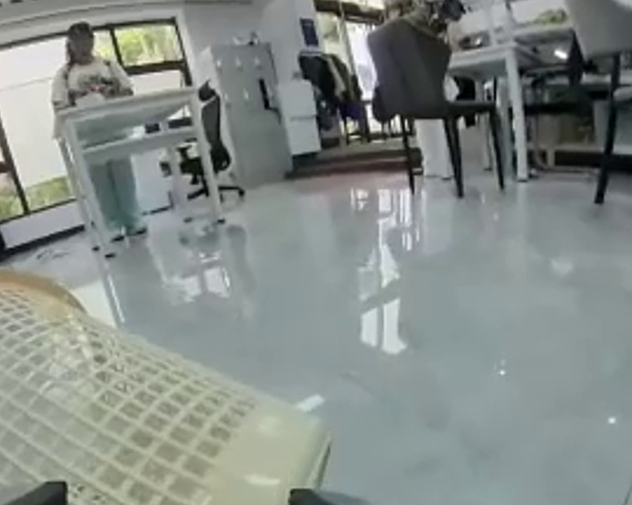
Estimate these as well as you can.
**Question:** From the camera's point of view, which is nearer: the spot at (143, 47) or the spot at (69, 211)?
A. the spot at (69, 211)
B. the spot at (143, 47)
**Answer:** A.

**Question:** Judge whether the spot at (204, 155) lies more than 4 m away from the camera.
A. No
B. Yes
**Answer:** A.

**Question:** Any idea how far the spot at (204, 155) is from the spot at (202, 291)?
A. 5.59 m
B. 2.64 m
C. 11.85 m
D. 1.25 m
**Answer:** D.

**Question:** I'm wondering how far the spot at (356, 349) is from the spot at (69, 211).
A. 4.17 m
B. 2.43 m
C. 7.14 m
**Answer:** A.

